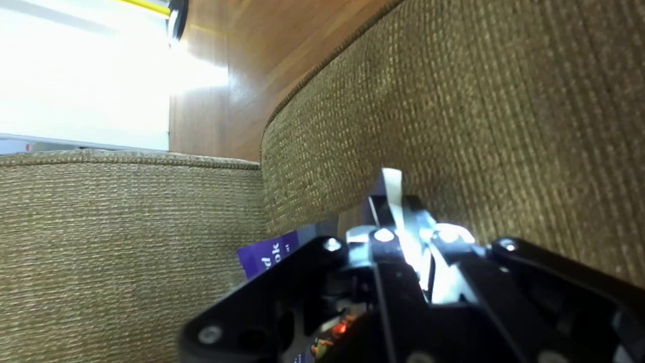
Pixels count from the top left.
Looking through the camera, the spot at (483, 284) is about 95 mm away.
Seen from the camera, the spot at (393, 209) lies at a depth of 163 mm.
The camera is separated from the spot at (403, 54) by 203 mm.
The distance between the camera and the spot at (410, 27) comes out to 202 mm.
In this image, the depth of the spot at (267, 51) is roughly 1159 mm.
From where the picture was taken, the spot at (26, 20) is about 1793 mm away.
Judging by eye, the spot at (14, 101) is 1702 mm from the camera.
